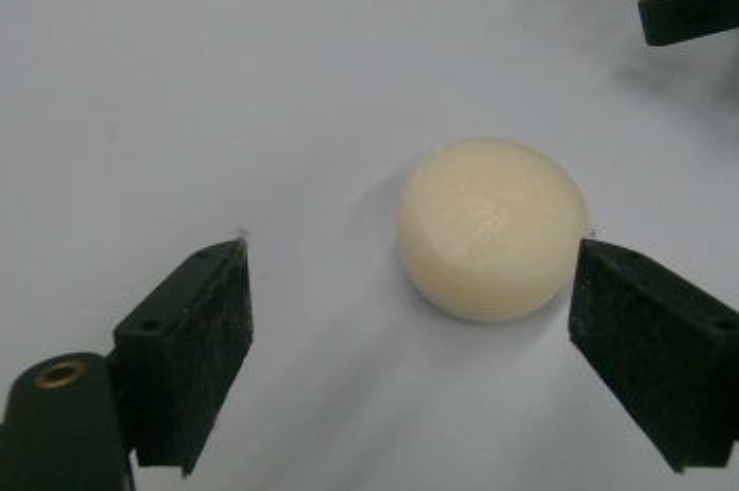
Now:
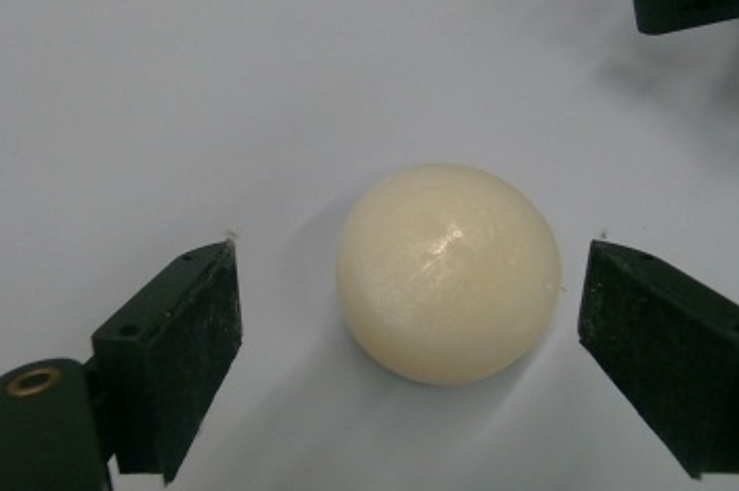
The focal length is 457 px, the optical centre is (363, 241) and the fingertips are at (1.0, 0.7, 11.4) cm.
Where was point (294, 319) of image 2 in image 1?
[353, 271]
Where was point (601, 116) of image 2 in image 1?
[617, 110]
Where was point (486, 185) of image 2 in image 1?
[523, 152]
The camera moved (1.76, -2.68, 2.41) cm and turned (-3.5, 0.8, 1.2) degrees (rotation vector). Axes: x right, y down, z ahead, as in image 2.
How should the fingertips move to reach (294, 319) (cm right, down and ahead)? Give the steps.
Same point in image 1: (353, 271)
Lens distortion: small
Corrected for the turn = (353, 271) rotated by (3.5, -0.8, -1.2) degrees = (347, 243)
Parallax in y = 243 - 319 = -76 px
Pixels from centre = 243 - 241 = 2 px
Depth = (focal length * move down - pixels from centre * move ahead) / parallax = (457 * (-2.68) - 2 * 2.41) / (-76) = (-1224.76 - 4.82) / (-76) = -1229.58 / (-76) = 16.2 cm
Right of the camera = (x - centre x) * depth / focal length = (294 - 363) * 16.2 / 457 = -2.4 cm
Down from the camera = (y - centre y) * depth / focal length = (319 - 241) * 16.2 / 457 = 2.8 cm
Offset = (right, down, depth) - fingertips = (-2.4, 2.8, 16.2) - (1.0, 0.7, 11.4) = (-3.4, 2.1, 4.8) cm
Between the fingers? no
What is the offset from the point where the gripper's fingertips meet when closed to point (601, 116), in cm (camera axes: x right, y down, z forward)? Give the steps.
Same point in image 1: (617, 110)
Lens distortion: small
Corrected for the turn = (617, 110) rotated by (3.5, -0.8, -1.2) degrees = (611, 75)
Parallax in y = 75 - 116 = -41 px
Pixels from centre = 75 - 241 = -166 px
Depth = (focal length * move down - pixels from centre * move ahead) / parallax = (457 * (-2.68) - (-166) * 2.41) / (-41) = (-1224.76 - (-400.06)) / (-41) = -824.7 / (-41) = 20.1 cm
Right of the camera = (x - centre x) * depth / focal length = (601 - 363) * 20.1 / 457 = 10.5 cm
Down from the camera = (y - centre y) * depth / focal length = (116 - 241) * 20.1 / 457 = -5.5 cm
Offset = (right, down, depth) - fingertips = (10.5, -5.5, 20.1) - (1.0, 0.7, 11.4) = (9.5, -6.2, 8.7) cm
Between the fingers? no
